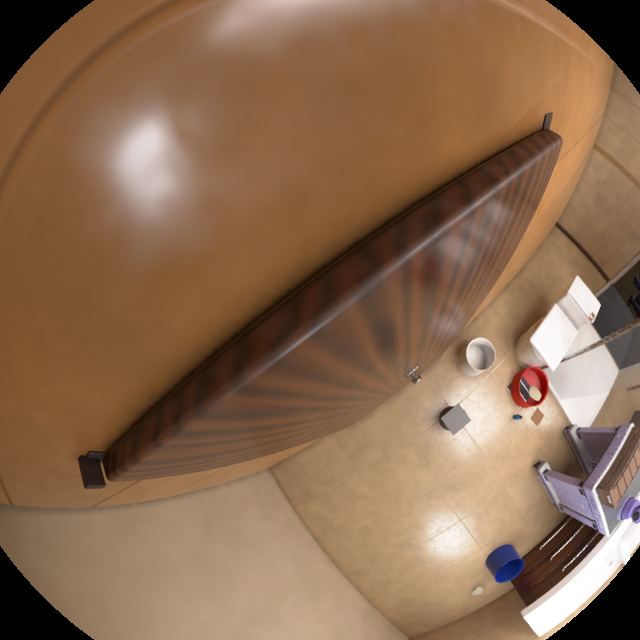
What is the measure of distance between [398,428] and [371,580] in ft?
5.76

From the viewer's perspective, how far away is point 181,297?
15.7 centimetres

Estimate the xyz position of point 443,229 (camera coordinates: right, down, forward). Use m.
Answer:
(0.119, -0.087, 0.194)

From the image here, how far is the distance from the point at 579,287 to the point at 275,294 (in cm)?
231.3

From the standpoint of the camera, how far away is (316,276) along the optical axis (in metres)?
0.22

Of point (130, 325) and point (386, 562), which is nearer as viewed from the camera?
point (130, 325)

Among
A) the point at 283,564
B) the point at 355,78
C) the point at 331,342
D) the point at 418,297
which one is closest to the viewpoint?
the point at 355,78

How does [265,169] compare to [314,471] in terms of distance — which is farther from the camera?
[314,471]

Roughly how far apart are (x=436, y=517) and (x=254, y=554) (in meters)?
1.56

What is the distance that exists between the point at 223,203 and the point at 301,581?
2359mm

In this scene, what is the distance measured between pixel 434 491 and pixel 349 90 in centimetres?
240.7

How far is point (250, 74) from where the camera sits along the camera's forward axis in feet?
0.23

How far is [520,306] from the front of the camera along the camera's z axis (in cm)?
182.0

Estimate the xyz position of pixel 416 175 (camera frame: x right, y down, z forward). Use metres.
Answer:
(0.094, -0.141, 0.187)

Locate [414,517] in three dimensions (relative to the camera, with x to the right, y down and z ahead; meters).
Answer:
(0.851, 1.779, 1.479)

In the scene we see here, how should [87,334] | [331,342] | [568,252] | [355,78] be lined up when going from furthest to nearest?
[568,252]
[331,342]
[87,334]
[355,78]

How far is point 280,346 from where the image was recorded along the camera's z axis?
0.658 ft

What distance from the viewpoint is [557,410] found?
1333 millimetres

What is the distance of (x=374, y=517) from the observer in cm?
158.9

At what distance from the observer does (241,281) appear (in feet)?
0.60

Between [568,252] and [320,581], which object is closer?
[320,581]

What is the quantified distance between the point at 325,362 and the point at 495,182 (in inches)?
11.91

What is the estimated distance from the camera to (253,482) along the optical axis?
67.56 inches
